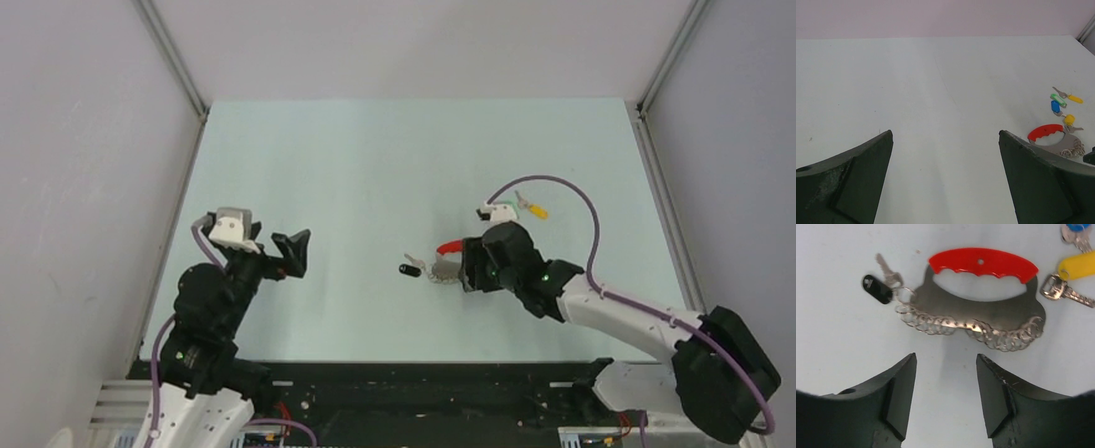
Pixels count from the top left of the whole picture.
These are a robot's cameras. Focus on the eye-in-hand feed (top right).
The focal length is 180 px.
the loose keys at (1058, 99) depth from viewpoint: 55.0cm
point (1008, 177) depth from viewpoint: 12.9cm
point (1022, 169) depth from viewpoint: 10.6cm
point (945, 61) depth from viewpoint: 59.3cm
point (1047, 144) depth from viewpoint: 45.0cm
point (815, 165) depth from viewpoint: 8.0cm
